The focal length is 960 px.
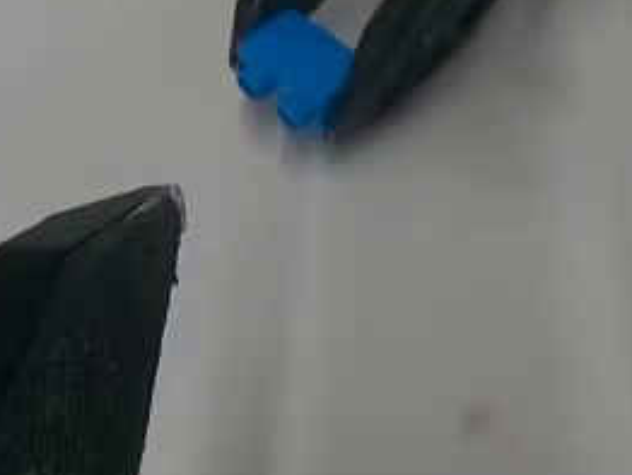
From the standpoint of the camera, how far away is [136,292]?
94mm

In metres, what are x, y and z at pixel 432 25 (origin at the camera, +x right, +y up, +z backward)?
(0.029, 0.053, -0.232)

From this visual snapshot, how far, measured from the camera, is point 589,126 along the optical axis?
0.233 meters

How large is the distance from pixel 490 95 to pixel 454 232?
4.5 centimetres

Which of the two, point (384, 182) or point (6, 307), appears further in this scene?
point (384, 182)

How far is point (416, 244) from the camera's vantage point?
8.89 inches

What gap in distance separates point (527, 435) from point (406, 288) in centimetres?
4.5

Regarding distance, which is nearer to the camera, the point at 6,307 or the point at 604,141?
the point at 6,307

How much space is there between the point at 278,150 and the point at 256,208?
1.9cm

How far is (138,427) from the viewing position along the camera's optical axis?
3.73 inches

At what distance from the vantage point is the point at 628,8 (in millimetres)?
254

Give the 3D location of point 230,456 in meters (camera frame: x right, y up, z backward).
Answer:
(-0.017, -0.045, -0.207)

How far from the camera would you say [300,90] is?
23.6cm

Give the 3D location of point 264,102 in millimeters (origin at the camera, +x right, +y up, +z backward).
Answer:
(-14, 38, -266)

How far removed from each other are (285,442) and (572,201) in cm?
8.5

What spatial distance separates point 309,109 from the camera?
0.771 feet

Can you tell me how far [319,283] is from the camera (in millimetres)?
226

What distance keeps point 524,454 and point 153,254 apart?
11.6cm

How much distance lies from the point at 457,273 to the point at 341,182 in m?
0.041

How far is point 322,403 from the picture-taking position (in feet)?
0.686
